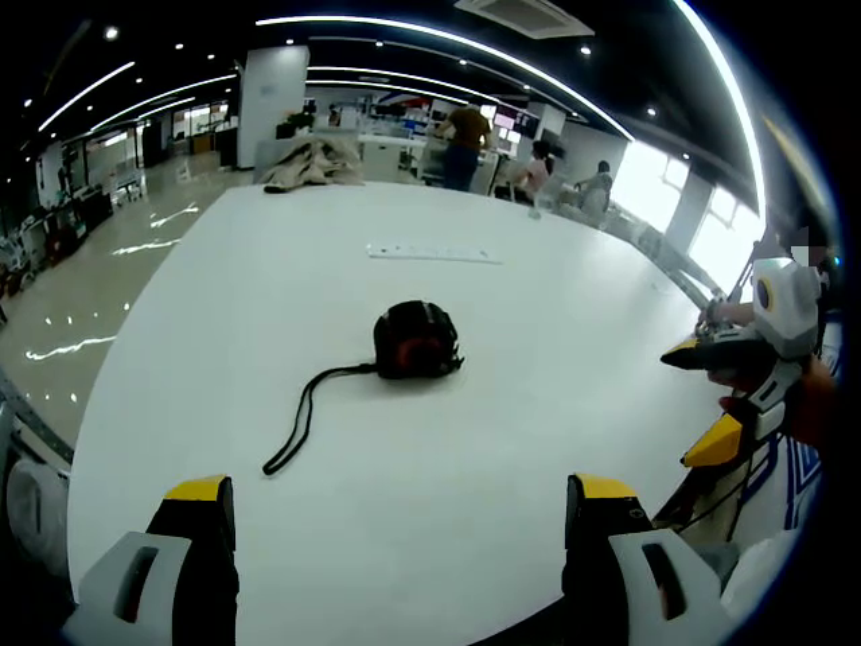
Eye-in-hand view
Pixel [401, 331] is 72 millimeters above the tabletop.
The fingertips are 137 millimeters off the tabletop.
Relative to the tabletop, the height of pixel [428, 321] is 83 millimeters.
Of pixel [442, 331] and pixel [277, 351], pixel [277, 351] is lower.
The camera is 257 millimeters above the tabletop.
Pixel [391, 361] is 32 millimeters above the tabletop.
